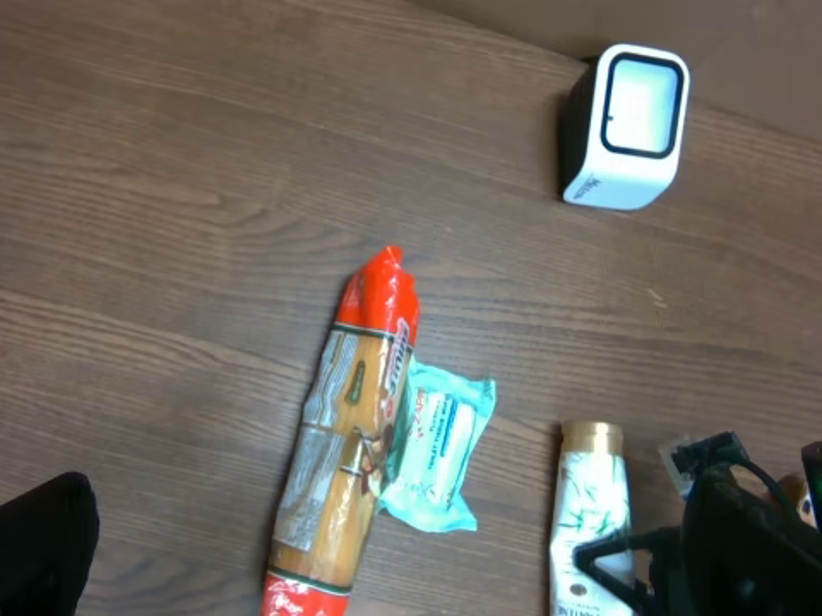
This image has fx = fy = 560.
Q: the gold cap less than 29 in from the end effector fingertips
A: yes
